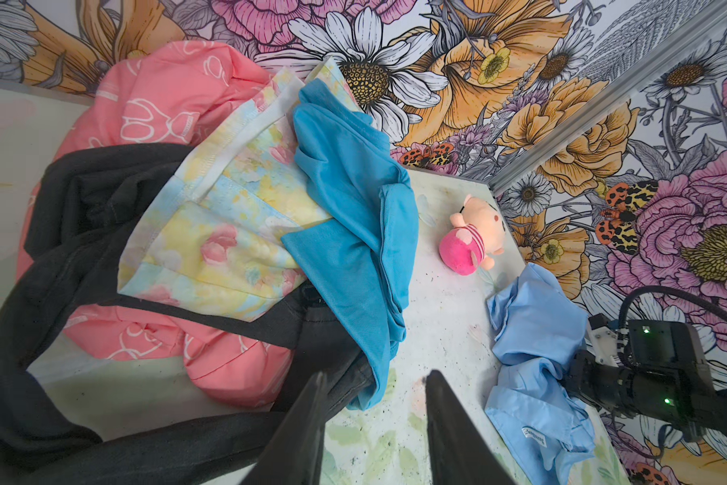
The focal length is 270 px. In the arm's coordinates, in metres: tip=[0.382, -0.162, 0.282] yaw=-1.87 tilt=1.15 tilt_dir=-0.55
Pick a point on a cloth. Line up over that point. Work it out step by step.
Cloth: pixel (354, 255)
Where the gripper would land: (261, 423)
Offset right in the image ~ 0.059 m
Offset up in the image ~ 0.152 m
Image right, in the arm's axes = (cos(yaw), sin(yaw)) = (cos(-1.87), sin(-1.87)) = (-0.295, -0.956)
Image up, in the arm's axes = (-sin(yaw), cos(yaw)) = (0.956, -0.295)
Move = offset right * image right + offset up * image up = 0.059 * (-0.295, -0.956) + 0.152 * (0.956, -0.295) = (0.128, -0.101) m
Goal = tip + move = (0.382, -0.162) + (0.128, -0.101) = (0.510, -0.263) m
Distance to move = sqrt(0.128**2 + (-0.101)**2) = 0.163 m
Lined up before moving (within 0.02 m)? 0.163 >= 0.02, so no
